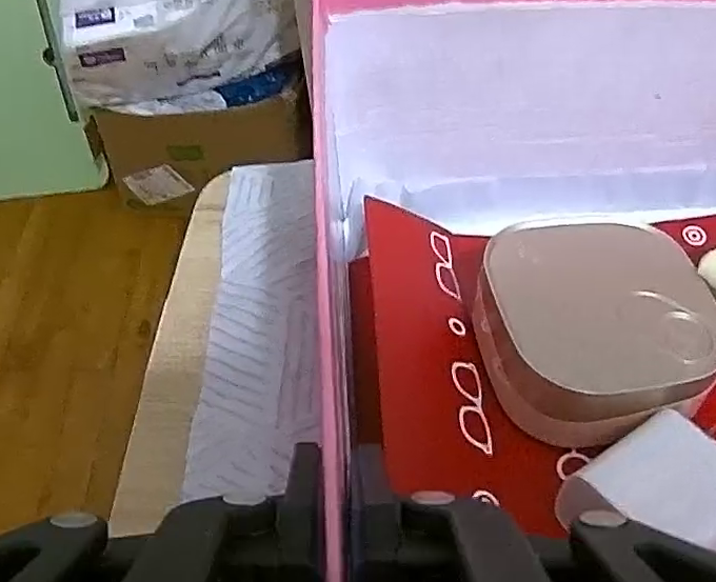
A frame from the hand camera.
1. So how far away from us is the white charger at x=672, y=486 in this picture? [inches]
7.8 in
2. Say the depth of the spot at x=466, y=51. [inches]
10.5 in
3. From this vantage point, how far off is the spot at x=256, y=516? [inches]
4.0 in
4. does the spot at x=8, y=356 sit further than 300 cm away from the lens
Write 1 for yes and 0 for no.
0
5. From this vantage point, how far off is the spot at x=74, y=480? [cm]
109.0 cm
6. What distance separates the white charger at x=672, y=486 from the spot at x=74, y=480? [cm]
104.8 cm
